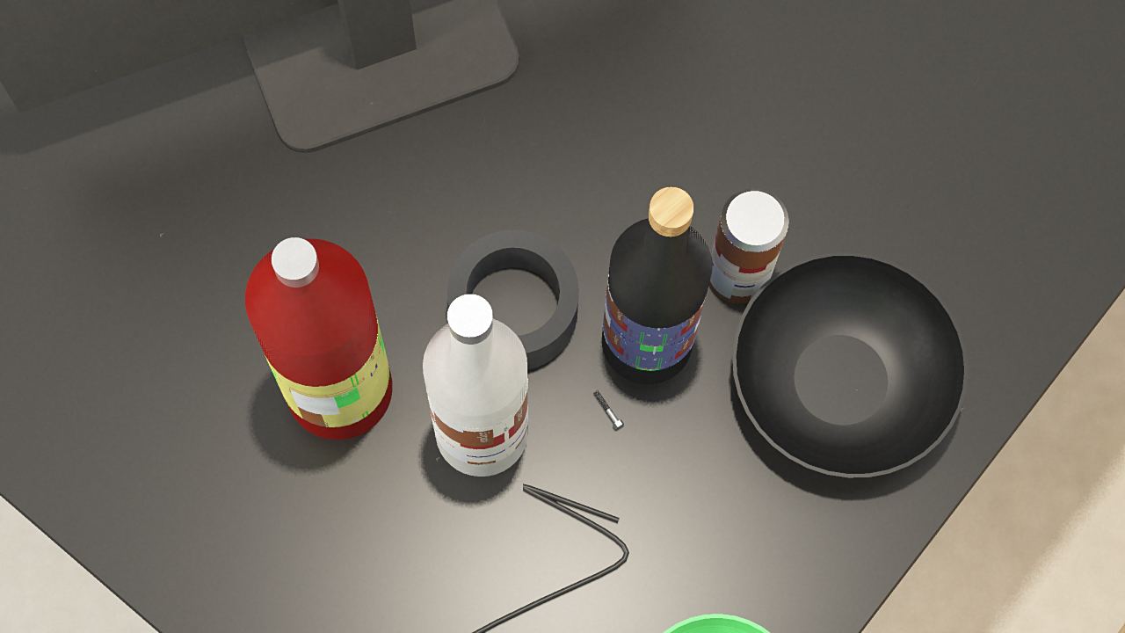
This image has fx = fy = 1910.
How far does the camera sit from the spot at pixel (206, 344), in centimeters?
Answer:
158 cm
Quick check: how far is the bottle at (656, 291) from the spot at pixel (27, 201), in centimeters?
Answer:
58 cm
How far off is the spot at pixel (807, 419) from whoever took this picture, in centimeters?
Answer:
156 cm
